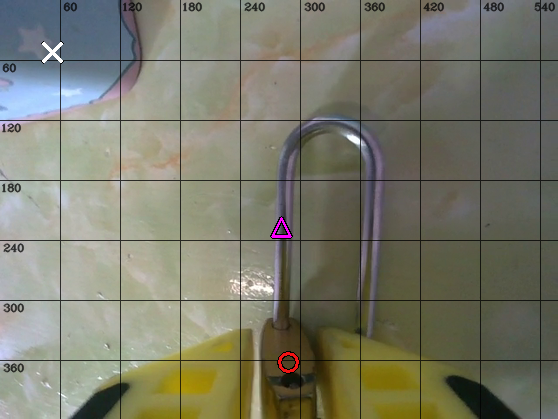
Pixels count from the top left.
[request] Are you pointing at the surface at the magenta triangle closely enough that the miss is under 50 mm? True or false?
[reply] true
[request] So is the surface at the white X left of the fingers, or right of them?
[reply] left
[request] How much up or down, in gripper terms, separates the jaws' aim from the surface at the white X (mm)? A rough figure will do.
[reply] 72 mm up
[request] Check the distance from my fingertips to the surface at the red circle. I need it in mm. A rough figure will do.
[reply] around 11 mm
